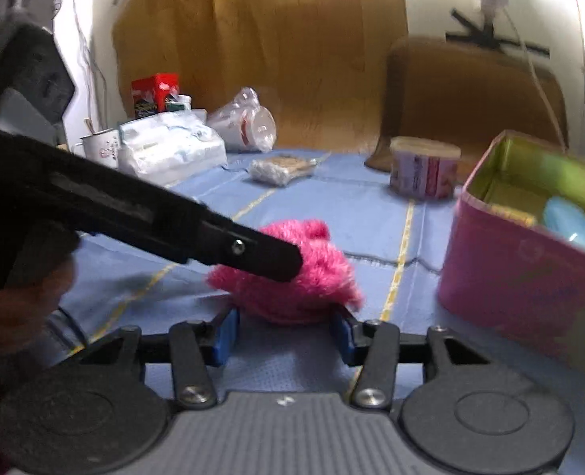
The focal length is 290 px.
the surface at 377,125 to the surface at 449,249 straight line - 44.0 centimeters
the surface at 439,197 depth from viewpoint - 29.3 centimeters
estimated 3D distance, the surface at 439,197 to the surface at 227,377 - 27.6 centimeters
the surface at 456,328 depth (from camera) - 14.7 centimeters
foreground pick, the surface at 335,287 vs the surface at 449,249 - the surface at 335,287
